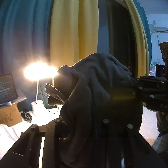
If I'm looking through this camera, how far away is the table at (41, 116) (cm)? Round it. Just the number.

42

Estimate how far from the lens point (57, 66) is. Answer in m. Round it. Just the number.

0.47

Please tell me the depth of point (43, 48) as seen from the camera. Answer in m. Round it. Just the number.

0.39

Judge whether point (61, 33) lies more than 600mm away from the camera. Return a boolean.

False

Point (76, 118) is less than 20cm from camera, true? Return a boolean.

True

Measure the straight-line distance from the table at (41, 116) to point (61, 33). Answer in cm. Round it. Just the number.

54

